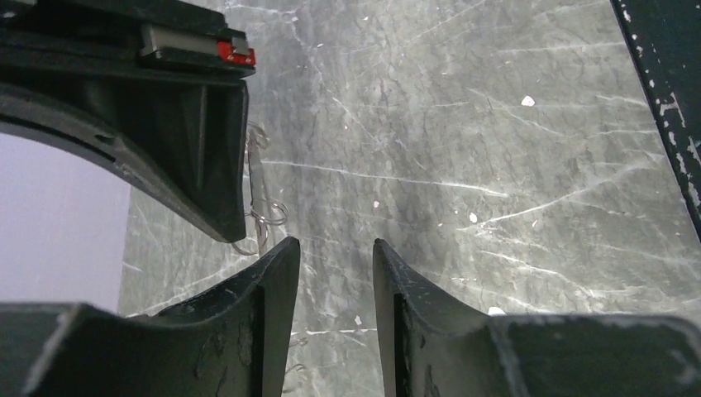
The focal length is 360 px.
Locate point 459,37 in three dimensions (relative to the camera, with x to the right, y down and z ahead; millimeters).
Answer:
(106, -158, 343)

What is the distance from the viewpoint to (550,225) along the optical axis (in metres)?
0.268

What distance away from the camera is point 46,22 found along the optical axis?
10.9cm

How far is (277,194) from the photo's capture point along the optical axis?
43.0 cm

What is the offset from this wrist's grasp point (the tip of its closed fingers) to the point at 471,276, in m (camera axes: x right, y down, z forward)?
(0.106, 0.044, 0.141)

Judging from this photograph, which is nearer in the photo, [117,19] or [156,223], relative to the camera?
[117,19]

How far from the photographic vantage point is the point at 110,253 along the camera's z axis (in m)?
0.584

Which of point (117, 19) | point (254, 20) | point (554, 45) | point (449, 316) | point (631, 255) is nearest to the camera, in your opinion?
point (449, 316)

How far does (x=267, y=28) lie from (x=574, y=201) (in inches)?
17.95

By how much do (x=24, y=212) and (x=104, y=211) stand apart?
104 mm

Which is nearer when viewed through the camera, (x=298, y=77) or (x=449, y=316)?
(x=449, y=316)

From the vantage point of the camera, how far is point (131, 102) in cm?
13.6

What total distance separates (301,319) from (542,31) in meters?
0.352

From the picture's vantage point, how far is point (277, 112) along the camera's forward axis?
0.463m

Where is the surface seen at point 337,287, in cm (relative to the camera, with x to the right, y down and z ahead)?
(-1.2, 8.6, 35.7)

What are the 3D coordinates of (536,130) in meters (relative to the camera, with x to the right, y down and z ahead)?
(0.151, -0.057, 0.288)

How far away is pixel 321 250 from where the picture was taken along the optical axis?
378 mm

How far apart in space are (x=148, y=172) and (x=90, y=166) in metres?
0.567

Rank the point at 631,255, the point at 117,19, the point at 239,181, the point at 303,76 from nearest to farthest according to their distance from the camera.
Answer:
the point at 117,19 < the point at 239,181 < the point at 631,255 < the point at 303,76

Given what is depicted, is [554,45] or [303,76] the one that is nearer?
[554,45]

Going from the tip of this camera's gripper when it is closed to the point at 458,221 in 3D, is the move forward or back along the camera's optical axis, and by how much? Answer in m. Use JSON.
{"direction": "forward", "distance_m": 0.157}

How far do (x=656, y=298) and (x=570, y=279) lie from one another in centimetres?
4.8

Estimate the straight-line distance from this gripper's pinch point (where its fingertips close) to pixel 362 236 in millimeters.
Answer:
206

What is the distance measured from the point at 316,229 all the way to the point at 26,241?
17.02 inches

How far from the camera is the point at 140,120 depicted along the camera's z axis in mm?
140

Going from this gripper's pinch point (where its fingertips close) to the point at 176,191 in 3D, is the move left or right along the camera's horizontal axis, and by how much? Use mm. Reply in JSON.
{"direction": "left", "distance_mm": 68}

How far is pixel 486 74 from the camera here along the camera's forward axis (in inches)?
12.60
